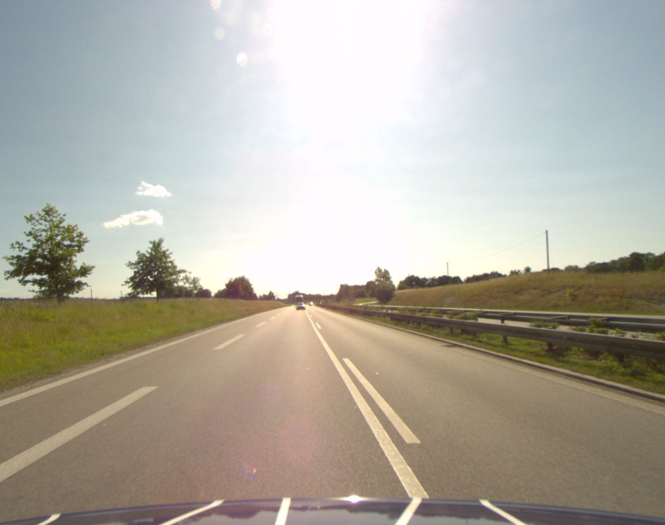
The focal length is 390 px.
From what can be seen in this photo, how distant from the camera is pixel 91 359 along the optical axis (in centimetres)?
1093

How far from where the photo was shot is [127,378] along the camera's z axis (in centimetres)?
833

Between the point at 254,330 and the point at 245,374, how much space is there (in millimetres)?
14017

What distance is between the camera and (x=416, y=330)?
1821 centimetres

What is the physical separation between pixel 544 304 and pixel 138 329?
3717cm

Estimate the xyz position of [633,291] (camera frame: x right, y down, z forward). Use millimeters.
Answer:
(22933, 2445, 32658)

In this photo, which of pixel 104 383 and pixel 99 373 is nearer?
pixel 104 383

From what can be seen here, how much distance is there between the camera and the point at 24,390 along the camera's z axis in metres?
7.15

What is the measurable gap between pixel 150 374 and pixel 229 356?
3.18m

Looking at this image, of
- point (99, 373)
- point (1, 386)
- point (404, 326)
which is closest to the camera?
point (1, 386)

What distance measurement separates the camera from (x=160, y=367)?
9.62 metres

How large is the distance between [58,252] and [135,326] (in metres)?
7.94

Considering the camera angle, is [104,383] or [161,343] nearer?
[104,383]

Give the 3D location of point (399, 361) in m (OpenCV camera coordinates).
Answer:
(1.70, 2.62, 10.18)

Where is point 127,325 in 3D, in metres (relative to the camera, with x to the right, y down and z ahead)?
(-12.06, 3.63, 21.03)

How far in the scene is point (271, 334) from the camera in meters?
19.1

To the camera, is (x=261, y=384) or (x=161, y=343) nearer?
(x=261, y=384)

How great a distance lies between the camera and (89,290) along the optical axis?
91.0 ft

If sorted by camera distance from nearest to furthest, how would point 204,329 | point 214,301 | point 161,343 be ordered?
point 161,343
point 204,329
point 214,301

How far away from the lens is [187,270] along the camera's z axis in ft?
154

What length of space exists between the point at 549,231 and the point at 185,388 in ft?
186

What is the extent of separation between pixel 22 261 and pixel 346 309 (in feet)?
119

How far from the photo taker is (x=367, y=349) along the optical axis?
1280cm
